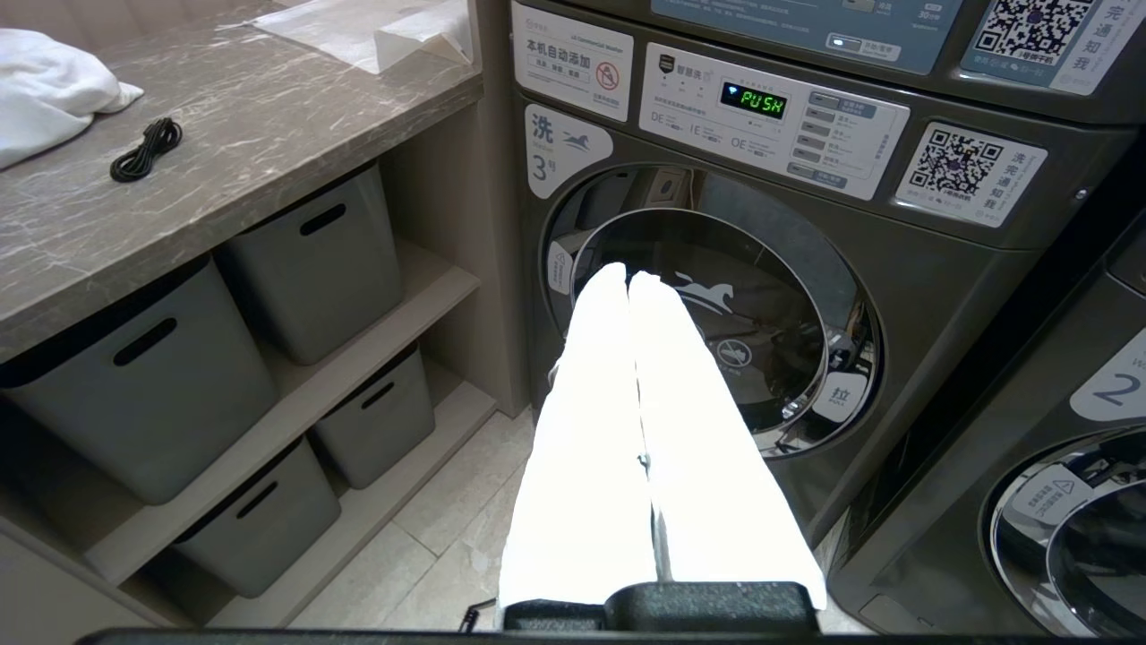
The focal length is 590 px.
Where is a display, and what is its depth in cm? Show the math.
Position in the image: (749, 99)
Endpoints: (721, 92), (784, 109)
Span in the image = √((784 − 721)² + (109 − 92)²) = 65 px
Physical span ≈ 6.9 cm
Depth = focal length × physical span / span in the image = 590 × 6.9 / 65 = 62.6 cm
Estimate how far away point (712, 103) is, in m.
0.644
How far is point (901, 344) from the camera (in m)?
0.718
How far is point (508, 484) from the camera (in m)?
1.326
